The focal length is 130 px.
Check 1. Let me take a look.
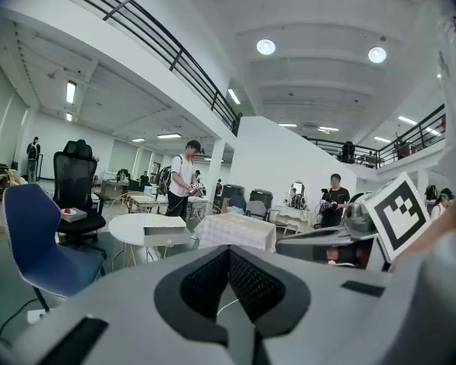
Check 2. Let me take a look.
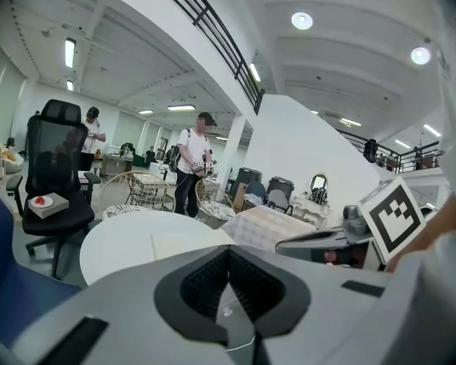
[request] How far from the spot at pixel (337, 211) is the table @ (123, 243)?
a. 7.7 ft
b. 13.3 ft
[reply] b. 13.3 ft
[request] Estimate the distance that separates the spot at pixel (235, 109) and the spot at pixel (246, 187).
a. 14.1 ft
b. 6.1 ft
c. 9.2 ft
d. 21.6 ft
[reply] b. 6.1 ft
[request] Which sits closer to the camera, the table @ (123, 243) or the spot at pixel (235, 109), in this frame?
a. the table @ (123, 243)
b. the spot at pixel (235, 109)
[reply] a. the table @ (123, 243)
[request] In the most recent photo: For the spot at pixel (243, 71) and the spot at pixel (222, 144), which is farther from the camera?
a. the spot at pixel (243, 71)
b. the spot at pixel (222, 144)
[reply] b. the spot at pixel (222, 144)
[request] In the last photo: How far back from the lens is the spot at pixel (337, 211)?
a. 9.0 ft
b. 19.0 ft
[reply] a. 9.0 ft
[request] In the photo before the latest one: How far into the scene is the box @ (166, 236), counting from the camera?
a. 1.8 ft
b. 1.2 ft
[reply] a. 1.8 ft
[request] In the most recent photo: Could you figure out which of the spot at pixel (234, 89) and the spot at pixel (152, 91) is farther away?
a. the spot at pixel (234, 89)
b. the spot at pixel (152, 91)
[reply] b. the spot at pixel (152, 91)
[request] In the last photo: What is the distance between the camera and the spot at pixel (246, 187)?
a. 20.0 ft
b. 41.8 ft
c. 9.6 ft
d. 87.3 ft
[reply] c. 9.6 ft
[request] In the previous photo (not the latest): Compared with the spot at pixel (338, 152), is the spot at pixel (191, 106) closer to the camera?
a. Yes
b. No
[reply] a. Yes
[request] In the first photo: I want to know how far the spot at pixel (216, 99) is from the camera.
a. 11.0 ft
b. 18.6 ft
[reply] a. 11.0 ft
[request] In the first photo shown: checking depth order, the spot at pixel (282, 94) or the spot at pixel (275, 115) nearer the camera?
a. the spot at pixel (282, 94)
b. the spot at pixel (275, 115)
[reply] a. the spot at pixel (282, 94)
